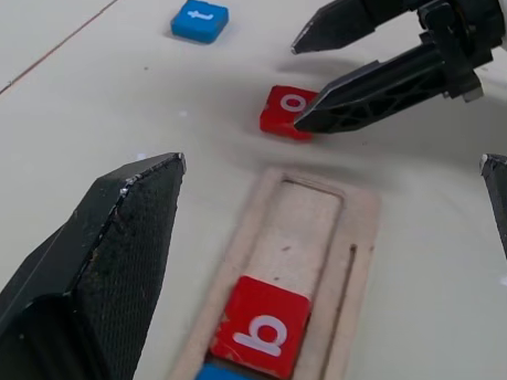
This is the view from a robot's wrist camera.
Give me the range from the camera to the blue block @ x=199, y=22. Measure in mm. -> That's 283 millimeters.
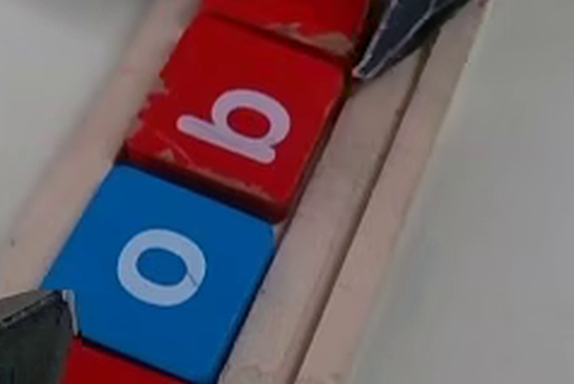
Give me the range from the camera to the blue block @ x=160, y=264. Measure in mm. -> That's 153 millimeters.
